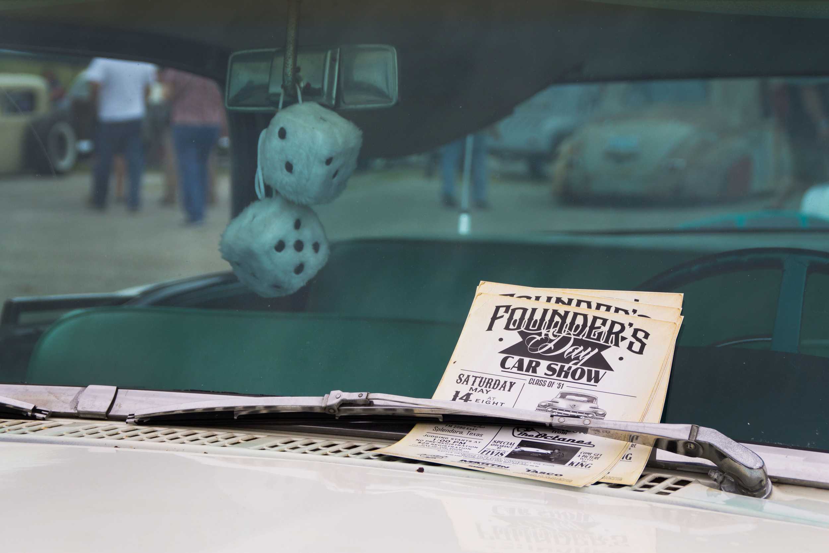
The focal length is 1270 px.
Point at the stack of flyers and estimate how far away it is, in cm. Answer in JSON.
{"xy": [554, 381], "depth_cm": 129.0}
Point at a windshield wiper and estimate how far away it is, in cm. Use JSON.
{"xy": [390, 404], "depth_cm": 129.5}
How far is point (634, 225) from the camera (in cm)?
153.8
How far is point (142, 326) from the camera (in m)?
1.51
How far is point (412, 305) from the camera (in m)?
1.46
